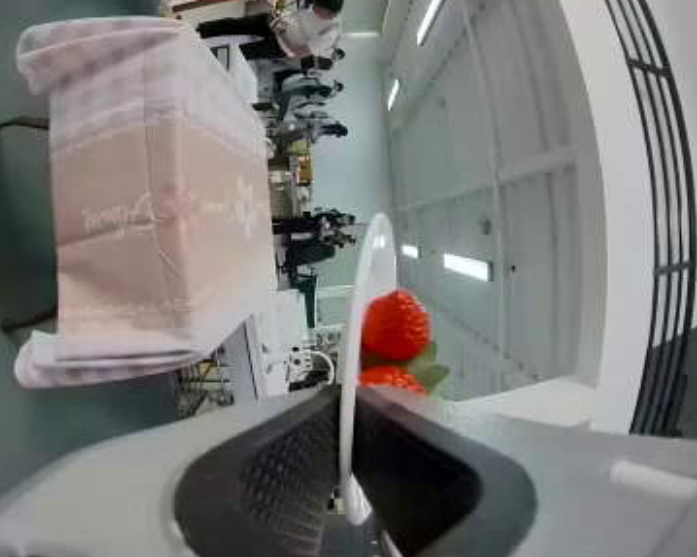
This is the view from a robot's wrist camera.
Which is the more distant of the point at (x=228, y=121) and the point at (x=132, y=354)? point at (x=228, y=121)
Who's farther from the camera here, the point at (x=185, y=57) or the point at (x=418, y=111)? point at (x=418, y=111)
Taking depth into account, what's the distance between the point at (x=600, y=226) and the point at (x=418, y=111) in m? 4.01
Is the point at (x=600, y=226) further away from the camera than the point at (x=177, y=171)? Yes or no? Yes.
Camera distance of the point at (x=391, y=96) in m? 4.44
